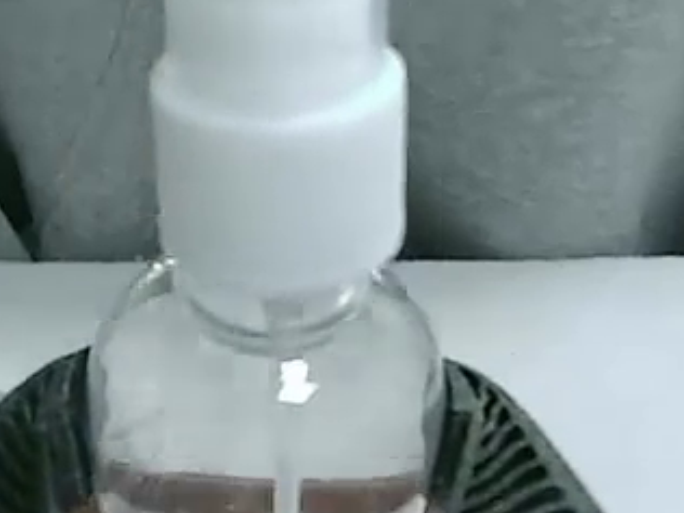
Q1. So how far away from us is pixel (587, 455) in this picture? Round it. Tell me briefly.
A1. Roughly 0.34 metres.

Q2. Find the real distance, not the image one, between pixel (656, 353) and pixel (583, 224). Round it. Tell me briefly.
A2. Around 0.06 metres.

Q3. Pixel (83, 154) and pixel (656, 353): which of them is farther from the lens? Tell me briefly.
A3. Farther: pixel (83, 154)

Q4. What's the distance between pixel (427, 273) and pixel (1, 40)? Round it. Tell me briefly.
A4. 0.21 metres or so.

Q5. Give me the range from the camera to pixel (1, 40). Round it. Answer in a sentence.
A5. That's 0.41 metres.

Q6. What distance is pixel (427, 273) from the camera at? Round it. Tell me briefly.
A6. 0.42 metres.

